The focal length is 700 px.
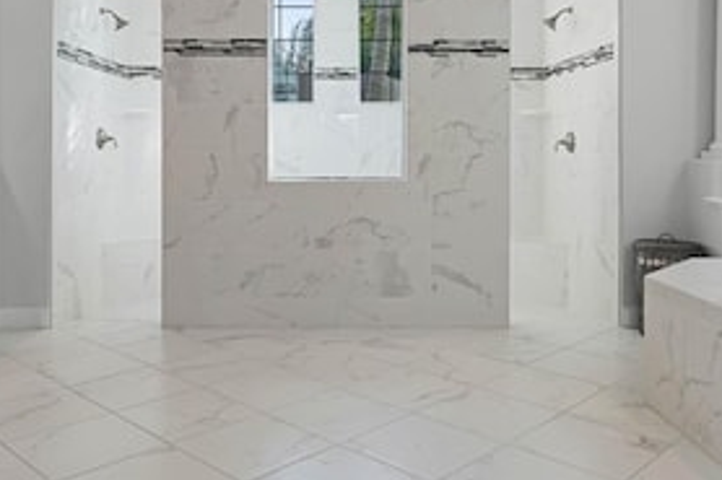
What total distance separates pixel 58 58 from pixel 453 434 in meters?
3.12

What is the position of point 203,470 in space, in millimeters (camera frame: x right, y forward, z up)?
(-516, 2414, -738)

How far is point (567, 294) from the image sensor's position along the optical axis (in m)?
5.04

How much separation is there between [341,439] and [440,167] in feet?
6.33

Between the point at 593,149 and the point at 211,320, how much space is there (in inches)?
103

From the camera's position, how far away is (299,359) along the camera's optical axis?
3632 mm

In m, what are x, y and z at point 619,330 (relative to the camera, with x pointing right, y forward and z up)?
(1.48, 4.18, -0.50)

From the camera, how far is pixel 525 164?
545 cm

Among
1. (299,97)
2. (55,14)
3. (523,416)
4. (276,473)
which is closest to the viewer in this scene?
(276,473)

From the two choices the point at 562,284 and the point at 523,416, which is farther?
the point at 562,284

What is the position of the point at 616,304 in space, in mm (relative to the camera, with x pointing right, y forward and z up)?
(1516, 4285, -358)

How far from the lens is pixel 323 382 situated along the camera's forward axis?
3290 millimetres

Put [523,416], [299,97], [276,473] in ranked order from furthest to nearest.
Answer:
[299,97]
[523,416]
[276,473]

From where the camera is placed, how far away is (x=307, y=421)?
284 centimetres

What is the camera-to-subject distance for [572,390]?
321 cm

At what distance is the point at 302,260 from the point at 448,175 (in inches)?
39.1

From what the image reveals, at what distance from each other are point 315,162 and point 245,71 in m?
1.33

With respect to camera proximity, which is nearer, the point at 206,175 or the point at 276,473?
the point at 276,473

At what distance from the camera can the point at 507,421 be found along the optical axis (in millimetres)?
2848

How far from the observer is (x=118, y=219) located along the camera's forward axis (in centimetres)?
522

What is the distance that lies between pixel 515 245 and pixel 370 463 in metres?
2.99

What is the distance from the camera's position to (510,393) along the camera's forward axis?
10.4 feet
